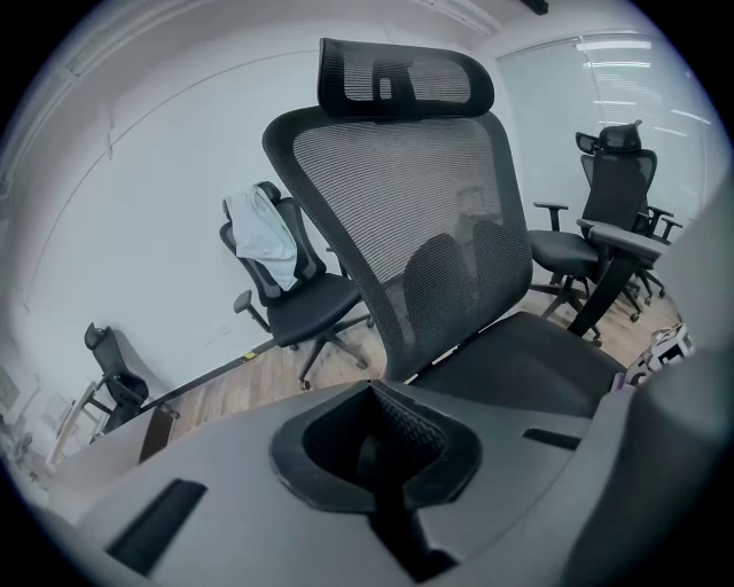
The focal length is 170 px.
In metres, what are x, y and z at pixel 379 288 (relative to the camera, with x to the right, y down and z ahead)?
(0.019, -0.012, 0.258)

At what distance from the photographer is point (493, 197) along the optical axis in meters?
0.294

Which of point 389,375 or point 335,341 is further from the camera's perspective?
point 335,341

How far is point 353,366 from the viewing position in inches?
38.98

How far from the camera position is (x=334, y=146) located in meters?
0.209

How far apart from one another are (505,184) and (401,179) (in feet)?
0.913

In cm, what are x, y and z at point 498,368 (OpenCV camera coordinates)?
(31.3, 17.2, 33.5)

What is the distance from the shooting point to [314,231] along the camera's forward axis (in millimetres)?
1074

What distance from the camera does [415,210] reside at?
25.9 centimetres

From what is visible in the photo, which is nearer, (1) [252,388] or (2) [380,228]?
(2) [380,228]

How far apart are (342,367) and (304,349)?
388 millimetres

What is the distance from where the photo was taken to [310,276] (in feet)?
3.596

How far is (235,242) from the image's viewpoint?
81.9 centimetres

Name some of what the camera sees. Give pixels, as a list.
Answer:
- mesh backrest (400, 195)
- seat (539, 367)

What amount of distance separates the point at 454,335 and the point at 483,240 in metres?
0.205

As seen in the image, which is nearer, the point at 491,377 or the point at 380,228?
the point at 380,228

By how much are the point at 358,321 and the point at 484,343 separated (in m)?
0.910

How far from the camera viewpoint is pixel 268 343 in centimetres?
133.0
